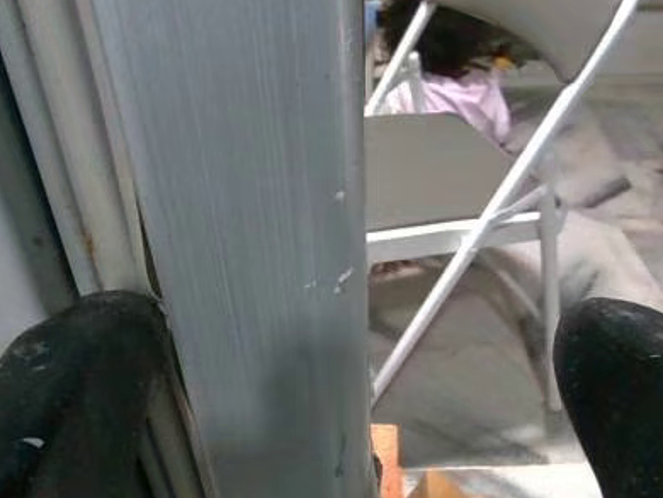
Question: Give me the range from the camera to point (276, 46). Round it.
Answer: 8 centimeters.

Question: distance from camera to point (0, 469)? Round it.
Answer: 6 centimeters.

Question: How much farther from the viewer is point (444, 240) than point (130, 192)? Round it.
Answer: 75 centimeters.

Question: Hey, which is nearer the camera, point (308, 218) or point (0, 441)?
Answer: Point (0, 441).

Question: Tell me the distance from the camera to point (257, 12). Round it.
Answer: 8 centimeters.

